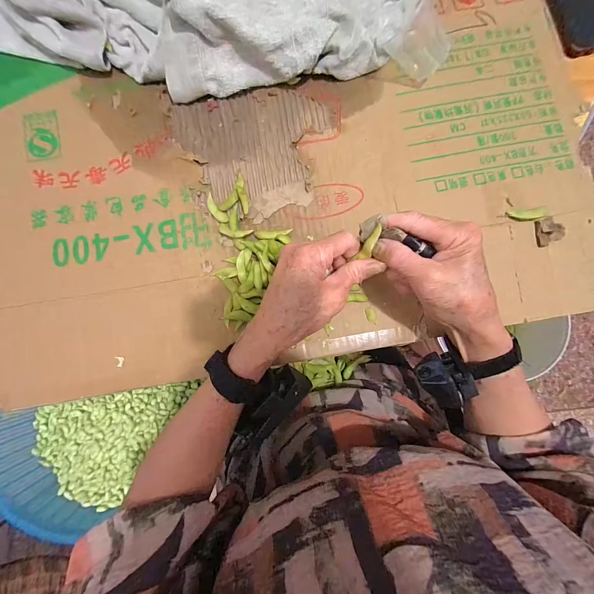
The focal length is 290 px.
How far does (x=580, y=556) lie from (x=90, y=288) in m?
0.482

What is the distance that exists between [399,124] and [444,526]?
0.409 m

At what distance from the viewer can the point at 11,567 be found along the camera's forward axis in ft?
2.106

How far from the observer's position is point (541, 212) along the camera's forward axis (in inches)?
12.64

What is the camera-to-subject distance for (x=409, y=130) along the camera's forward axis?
0.350m

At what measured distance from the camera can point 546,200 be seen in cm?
33.2

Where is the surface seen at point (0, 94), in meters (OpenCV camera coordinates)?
(-0.390, -0.267, 0.381)

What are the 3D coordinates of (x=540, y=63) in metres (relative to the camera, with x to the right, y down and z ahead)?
(0.299, -0.286, 0.355)

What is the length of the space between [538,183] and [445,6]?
257 mm

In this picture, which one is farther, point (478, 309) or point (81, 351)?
point (81, 351)

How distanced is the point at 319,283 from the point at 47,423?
58.4 cm

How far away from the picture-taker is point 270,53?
324mm

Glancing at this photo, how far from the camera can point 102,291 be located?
33.7cm

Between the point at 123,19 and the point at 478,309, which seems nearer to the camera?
the point at 478,309

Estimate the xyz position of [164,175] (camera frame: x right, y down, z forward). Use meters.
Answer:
(-0.162, -0.149, 0.353)

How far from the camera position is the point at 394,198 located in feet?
1.131

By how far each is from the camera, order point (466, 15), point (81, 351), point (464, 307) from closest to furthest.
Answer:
point (464, 307) < point (81, 351) < point (466, 15)

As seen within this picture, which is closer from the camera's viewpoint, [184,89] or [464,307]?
[464,307]

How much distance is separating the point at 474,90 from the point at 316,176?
0.222 metres

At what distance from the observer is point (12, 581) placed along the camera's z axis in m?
0.636

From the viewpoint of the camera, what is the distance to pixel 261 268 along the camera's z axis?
31.9 cm

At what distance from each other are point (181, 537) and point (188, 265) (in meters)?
0.259

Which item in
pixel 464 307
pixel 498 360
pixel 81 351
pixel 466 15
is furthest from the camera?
pixel 466 15
